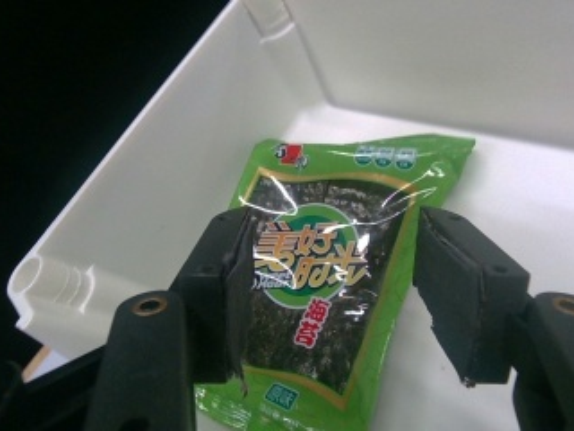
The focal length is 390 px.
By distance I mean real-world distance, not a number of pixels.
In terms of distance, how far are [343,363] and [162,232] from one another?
0.11 metres

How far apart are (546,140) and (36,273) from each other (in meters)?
0.22

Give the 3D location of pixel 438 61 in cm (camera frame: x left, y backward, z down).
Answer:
(-6.8, -17.2, -6.9)

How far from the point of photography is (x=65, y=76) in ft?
2.80

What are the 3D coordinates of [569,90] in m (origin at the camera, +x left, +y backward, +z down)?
(-0.108, -0.143, -0.048)

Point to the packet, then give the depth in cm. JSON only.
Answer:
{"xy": [327, 270], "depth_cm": 16.5}

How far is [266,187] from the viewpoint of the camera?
202mm

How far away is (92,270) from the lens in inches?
7.18

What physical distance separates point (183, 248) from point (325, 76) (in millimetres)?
128

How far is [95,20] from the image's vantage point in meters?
0.85

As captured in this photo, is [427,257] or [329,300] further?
[329,300]

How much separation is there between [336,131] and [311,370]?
0.14m

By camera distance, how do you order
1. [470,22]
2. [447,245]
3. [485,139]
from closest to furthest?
[447,245], [470,22], [485,139]

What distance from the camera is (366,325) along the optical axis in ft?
0.48

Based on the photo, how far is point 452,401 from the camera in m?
0.14

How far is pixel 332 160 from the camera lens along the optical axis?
0.621ft

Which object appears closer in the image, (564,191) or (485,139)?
(564,191)

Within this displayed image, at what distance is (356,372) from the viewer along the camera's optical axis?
0.14 meters
